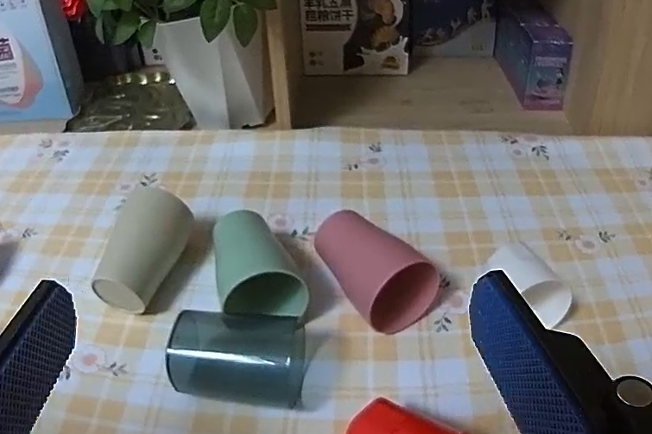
> Depth reading at the white vase located at (225, 84)? I need it in centimetres.
68.9
> Determine whether the pink cup located at (384, 275) is narrower than 3.4 cm. True or false?
false
